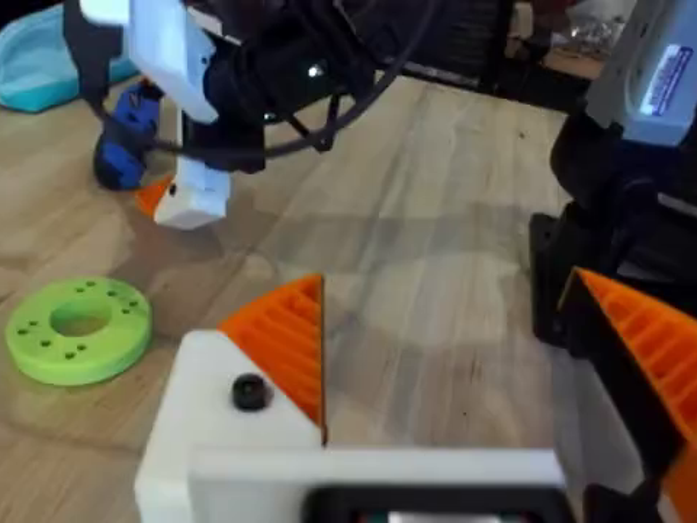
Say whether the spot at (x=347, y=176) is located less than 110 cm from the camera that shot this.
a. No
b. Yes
b
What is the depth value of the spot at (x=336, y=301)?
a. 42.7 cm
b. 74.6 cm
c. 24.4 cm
a
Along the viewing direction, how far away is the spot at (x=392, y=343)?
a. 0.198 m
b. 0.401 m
b
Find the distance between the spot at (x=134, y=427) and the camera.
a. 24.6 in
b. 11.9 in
b
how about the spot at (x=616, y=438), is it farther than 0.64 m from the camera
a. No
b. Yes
a
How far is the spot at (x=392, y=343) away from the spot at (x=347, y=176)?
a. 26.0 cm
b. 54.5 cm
a
